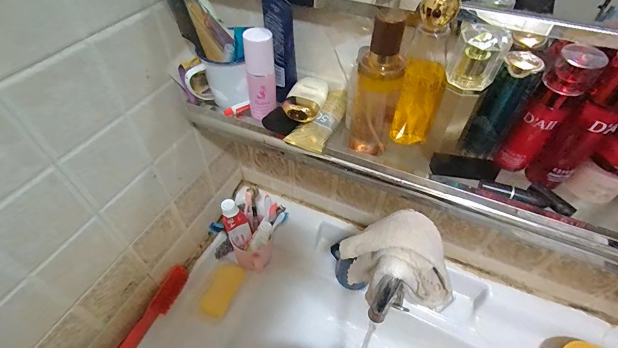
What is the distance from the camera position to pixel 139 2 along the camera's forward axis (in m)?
0.39

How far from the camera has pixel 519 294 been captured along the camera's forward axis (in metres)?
0.62

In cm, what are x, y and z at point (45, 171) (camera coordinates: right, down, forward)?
(-29.3, -0.3, 35.4)

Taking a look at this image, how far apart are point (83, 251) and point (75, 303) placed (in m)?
0.08

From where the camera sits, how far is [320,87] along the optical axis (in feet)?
1.50

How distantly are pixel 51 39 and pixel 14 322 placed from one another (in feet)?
1.08

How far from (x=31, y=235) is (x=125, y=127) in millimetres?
163

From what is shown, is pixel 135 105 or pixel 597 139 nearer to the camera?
pixel 597 139

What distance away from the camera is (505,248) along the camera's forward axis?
573 millimetres

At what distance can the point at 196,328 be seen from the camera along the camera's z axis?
2.070ft

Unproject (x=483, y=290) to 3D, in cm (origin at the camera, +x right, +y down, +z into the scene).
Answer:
(34.9, 23.4, 63.9)

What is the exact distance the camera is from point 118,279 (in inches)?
20.37

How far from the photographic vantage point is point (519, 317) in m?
0.61

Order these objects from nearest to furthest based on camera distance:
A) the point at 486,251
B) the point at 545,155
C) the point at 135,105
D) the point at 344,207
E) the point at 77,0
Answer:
the point at 77,0, the point at 545,155, the point at 135,105, the point at 486,251, the point at 344,207

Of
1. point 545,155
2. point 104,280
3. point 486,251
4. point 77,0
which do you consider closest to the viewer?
point 77,0

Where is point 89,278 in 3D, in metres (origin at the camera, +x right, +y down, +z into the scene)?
(-0.317, 0.151, 0.460)

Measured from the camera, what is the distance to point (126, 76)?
0.41 m

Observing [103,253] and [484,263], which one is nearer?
[103,253]

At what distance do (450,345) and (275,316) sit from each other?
0.37m

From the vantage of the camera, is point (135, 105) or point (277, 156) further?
point (277, 156)

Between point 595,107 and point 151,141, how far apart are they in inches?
21.43

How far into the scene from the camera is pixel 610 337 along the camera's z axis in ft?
1.86

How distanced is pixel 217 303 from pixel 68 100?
18.65 inches
